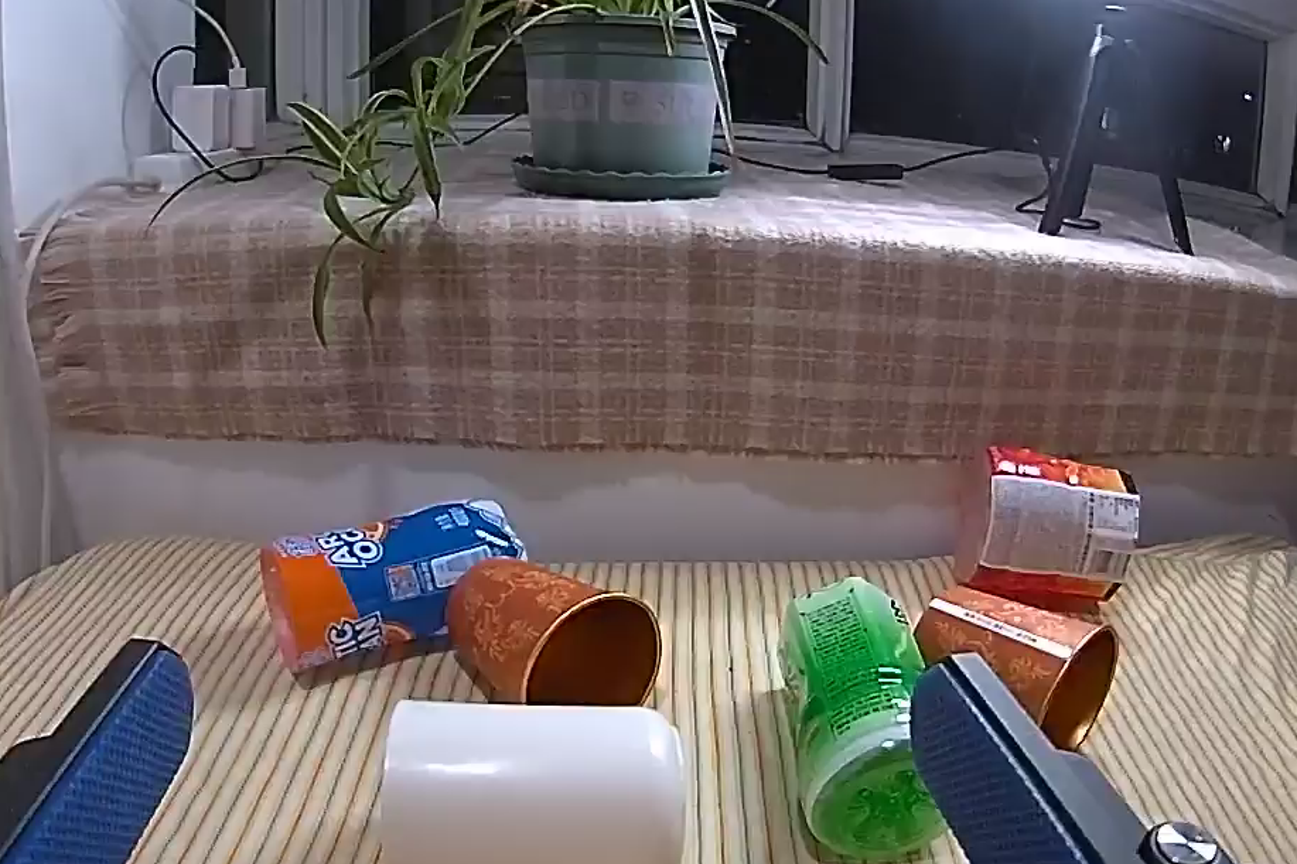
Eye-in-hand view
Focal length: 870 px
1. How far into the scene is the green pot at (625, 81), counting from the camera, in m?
0.508 metres
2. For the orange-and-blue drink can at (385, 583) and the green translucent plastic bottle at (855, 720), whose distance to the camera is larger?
the orange-and-blue drink can
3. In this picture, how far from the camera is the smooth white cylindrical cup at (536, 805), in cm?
24.9 centimetres
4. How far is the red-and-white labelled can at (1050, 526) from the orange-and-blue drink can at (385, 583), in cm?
34.2 centimetres
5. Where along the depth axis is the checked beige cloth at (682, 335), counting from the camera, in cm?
46.7 centimetres
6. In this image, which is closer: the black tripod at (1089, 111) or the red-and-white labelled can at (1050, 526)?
the red-and-white labelled can
